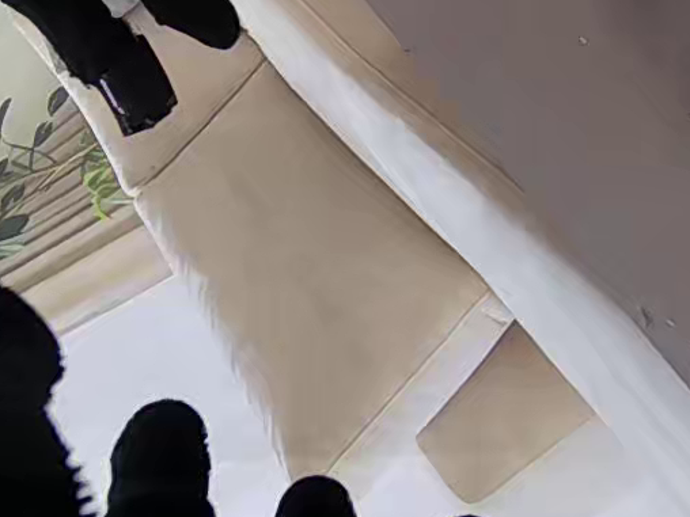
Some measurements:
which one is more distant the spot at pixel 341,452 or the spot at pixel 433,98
The more distant is the spot at pixel 433,98.

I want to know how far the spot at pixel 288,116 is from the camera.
About 787 mm from the camera.

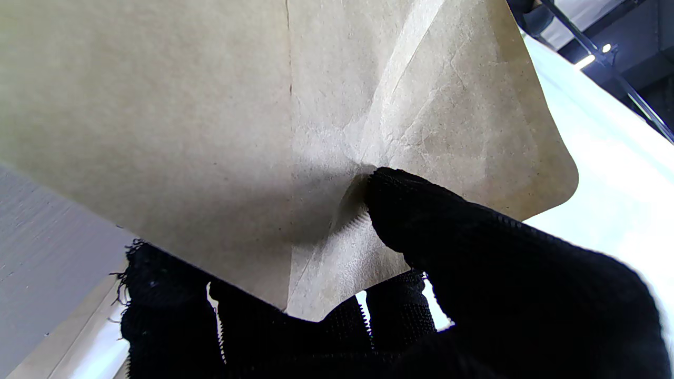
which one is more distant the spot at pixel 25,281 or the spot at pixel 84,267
The more distant is the spot at pixel 84,267.

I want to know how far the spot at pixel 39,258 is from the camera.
About 245 mm from the camera.

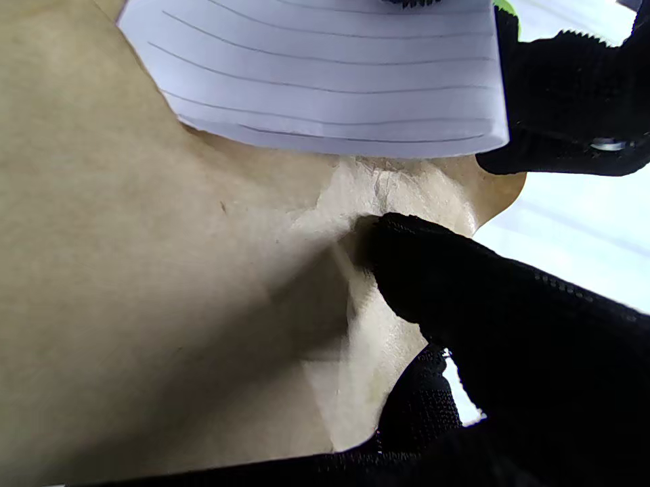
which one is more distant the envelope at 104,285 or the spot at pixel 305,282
The more distant is the spot at pixel 305,282.

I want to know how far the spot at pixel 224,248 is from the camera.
About 93 mm from the camera.

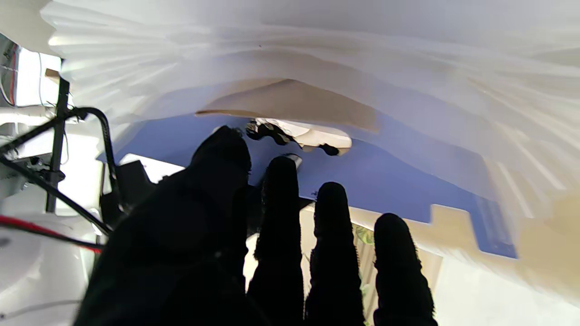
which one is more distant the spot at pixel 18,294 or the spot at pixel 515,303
The more distant is the spot at pixel 515,303.

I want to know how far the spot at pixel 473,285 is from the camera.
About 404 mm from the camera.

